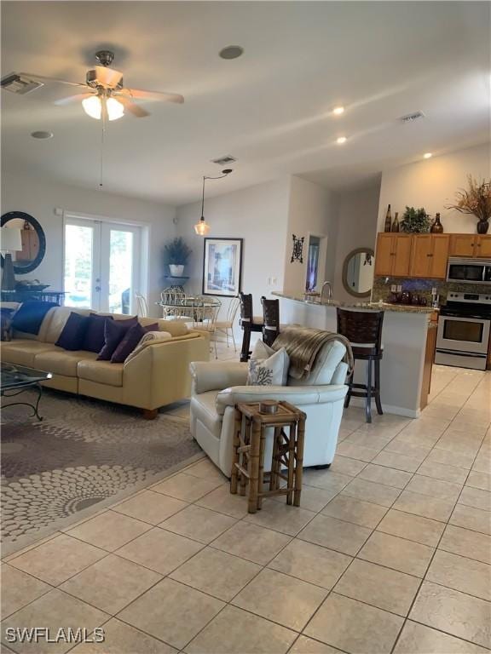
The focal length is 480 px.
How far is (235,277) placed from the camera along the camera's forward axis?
28.2ft

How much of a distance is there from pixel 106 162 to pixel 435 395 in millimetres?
5125

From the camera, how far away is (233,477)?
2.89m

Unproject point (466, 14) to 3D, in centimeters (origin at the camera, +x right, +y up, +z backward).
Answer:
(176, 249, -379)

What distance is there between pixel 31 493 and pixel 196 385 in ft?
4.42

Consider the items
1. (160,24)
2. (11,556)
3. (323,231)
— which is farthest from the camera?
(323,231)

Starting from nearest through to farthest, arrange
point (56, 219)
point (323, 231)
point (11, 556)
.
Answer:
point (11, 556), point (56, 219), point (323, 231)

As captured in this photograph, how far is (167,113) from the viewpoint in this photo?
16.1 feet

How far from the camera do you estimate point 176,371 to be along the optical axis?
4375 mm

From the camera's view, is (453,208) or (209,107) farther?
(453,208)

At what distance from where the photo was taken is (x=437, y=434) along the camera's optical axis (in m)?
4.23

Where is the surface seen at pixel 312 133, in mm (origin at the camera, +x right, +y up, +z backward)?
(848, 2459, -6043)

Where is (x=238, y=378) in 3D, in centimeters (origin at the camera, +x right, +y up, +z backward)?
(-6, -40, -368)

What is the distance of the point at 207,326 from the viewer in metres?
7.26

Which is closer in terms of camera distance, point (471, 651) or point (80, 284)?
point (471, 651)

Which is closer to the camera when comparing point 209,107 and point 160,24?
point 160,24

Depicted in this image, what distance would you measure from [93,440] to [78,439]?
11 cm

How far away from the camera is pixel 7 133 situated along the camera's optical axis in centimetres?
520

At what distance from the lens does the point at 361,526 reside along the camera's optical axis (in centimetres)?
262

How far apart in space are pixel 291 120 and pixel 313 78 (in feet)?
3.26

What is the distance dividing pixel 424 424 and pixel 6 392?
415 cm

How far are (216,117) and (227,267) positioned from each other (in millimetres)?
3762

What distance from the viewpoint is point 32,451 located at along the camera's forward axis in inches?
133
